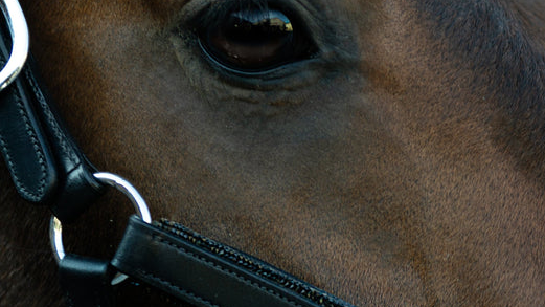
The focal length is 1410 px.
est. distance the metal ring located at column 126, row 192 to pixel column 537, row 146 ... 6.0 inches.
pixel column 78, row 272 to pixel column 341, row 211 straight line ... 3.9 inches.
distance from camera to the metal ring located at column 126, row 192 ... 20.5 inches.
distance camera to pixel column 78, row 272 ... 20.5 inches.
distance camera to pixel column 341, row 211 ... 20.4 inches.
pixel column 521, row 280 z-depth ... 20.0 inches.
